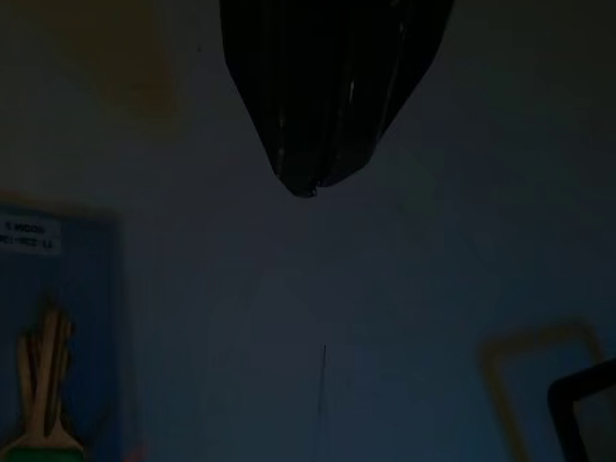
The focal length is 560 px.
true distance the spot at (9, 326) to the spot at (89, 297) (inches) ... 1
the spot at (150, 427) ↔ the spot at (312, 435) distance (inches) ... 2
distance the spot at (23, 321) to the spot at (276, 441) (inches) ... 3
depth reading for the spot at (276, 441) (inches) ... 7
the spot at (89, 297) z-depth (inches) ... 6
distant one of the spot at (150, 427), the spot at (312, 435) ... spot at (312, 435)
depth to the spot at (9, 326) (inches) ... 6
distance camera to the spot at (193, 378) (inches) ... 7
